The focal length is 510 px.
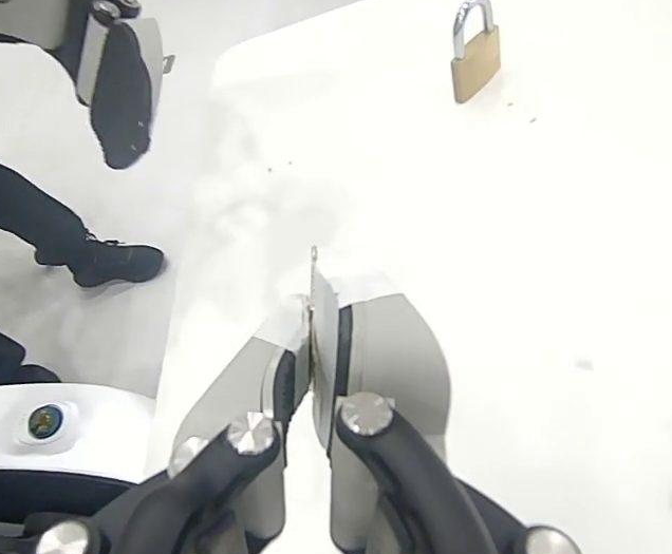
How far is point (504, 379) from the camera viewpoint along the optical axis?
0.810 feet

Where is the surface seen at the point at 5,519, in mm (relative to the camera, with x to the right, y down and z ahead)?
(-458, 341, 643)

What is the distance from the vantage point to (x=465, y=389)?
0.817 feet

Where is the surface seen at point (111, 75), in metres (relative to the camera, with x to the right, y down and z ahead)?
(-0.090, -0.083, 0.198)

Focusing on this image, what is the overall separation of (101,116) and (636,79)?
324mm

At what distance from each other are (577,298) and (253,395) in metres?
0.217

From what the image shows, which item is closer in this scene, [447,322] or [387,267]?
[447,322]

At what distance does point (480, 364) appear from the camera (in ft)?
0.835

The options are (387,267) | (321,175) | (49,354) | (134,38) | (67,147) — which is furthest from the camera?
(67,147)

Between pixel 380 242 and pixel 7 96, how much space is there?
7.830 feet

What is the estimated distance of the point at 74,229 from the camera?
116.7 cm

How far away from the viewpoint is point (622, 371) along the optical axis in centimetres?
23.4

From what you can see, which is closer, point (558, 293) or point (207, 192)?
point (558, 293)

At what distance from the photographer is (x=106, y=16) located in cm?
18.8

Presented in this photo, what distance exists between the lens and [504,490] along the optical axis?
8.59 inches

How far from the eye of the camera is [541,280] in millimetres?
272

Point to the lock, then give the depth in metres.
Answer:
[477, 59], 0.356 metres

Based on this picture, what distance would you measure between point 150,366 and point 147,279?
0.279m

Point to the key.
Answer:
(312,286)
